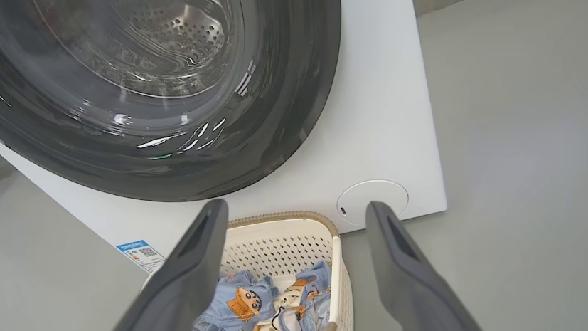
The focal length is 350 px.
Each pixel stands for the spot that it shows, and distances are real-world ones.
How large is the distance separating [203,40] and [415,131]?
27.8 centimetres

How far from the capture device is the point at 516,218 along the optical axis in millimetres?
509

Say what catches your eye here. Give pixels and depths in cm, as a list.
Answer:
- clothes [228,317]: 48.2 cm
- basket [271,240]: 54.4 cm
- door [294,39]: 32.6 cm

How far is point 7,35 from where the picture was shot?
0.377 metres

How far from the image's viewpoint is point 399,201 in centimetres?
52.2

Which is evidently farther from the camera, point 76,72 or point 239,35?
point 76,72

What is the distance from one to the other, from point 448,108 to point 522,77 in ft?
0.505

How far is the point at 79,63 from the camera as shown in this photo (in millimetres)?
429

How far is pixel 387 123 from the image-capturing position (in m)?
0.430

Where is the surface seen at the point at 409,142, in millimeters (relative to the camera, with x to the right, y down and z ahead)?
(147, -29, 449)

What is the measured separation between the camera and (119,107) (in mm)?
455

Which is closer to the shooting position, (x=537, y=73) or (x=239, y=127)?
(x=239, y=127)

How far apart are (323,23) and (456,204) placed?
39.1cm

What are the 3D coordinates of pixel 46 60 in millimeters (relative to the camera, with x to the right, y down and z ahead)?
(-301, -127, 412)

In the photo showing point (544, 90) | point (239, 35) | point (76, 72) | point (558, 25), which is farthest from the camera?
point (558, 25)

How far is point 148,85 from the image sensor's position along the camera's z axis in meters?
0.446

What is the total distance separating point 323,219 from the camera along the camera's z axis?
0.474 m

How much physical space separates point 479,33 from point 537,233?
1.918 ft
